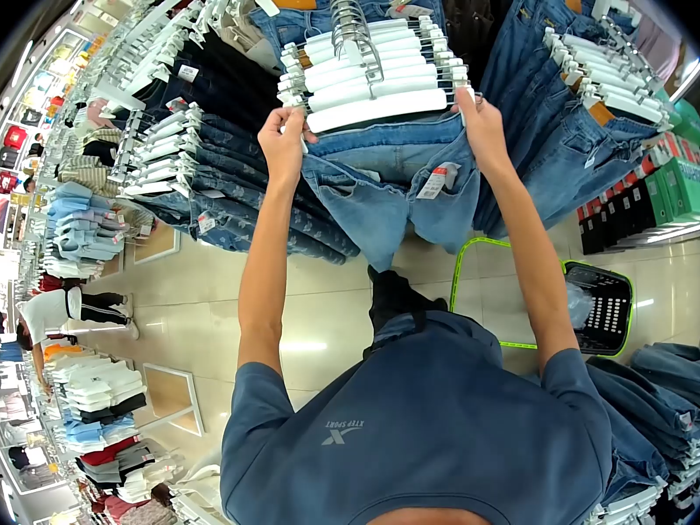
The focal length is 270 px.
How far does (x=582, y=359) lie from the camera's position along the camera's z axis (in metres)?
0.218

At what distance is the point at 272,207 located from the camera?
1.236 feet

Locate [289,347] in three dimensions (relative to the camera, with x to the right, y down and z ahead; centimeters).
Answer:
(-39.6, 55.1, 166.6)

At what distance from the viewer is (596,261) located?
3.809 feet

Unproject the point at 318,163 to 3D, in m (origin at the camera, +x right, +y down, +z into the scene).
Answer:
(-0.050, -0.162, 0.418)

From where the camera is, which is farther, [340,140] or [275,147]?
[340,140]

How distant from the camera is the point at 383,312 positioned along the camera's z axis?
29.98 inches

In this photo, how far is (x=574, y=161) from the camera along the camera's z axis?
1.454 feet

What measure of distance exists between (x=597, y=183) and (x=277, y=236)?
930 millimetres

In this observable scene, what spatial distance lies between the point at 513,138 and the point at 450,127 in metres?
0.452

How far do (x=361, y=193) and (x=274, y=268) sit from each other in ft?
0.829

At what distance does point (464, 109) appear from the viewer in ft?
0.962

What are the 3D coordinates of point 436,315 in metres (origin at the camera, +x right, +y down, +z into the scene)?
(0.202, 0.122, 0.595)

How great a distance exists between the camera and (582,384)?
7.64 inches

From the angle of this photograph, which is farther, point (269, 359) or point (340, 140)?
point (340, 140)

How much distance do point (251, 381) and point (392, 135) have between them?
397mm

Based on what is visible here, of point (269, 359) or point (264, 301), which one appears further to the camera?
point (264, 301)

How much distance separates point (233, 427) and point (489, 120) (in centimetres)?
49.4

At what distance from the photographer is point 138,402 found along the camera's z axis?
47.98 inches

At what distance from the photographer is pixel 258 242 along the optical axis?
0.377m

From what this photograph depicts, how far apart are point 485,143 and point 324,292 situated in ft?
4.633
